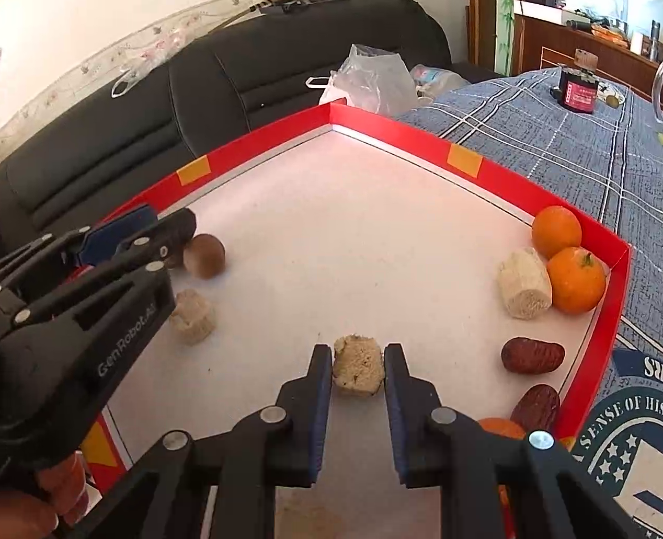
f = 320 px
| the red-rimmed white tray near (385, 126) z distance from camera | 23.1 centimeters |
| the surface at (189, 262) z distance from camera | 15.5 centimeters |
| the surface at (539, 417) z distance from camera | 9.1 centimeters |
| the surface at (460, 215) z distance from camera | 18.5 centimeters |
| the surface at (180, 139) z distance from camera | 82.2 centimeters |
